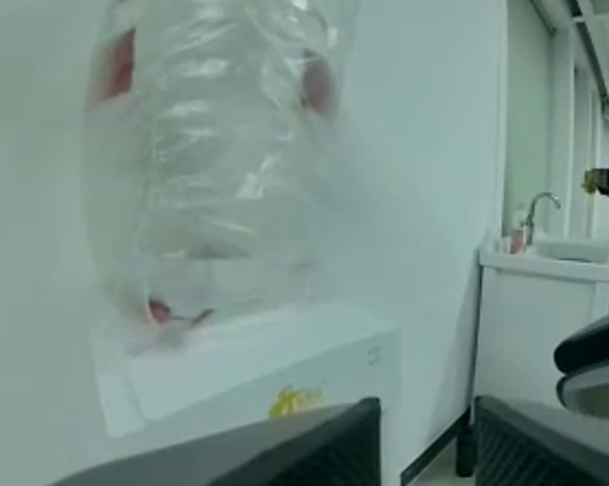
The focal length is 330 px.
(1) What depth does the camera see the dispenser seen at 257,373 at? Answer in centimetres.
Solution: 27.0 cm from the camera.
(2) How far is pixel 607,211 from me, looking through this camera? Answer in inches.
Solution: 108.0 in from the camera.
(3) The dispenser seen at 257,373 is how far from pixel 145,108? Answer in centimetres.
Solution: The distance is about 23.2 cm.
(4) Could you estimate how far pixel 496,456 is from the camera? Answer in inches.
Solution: I'd estimate 2.8 in.
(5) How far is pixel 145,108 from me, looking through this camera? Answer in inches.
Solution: Looks like 10.6 in.
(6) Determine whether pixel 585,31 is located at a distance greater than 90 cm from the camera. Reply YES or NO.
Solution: YES
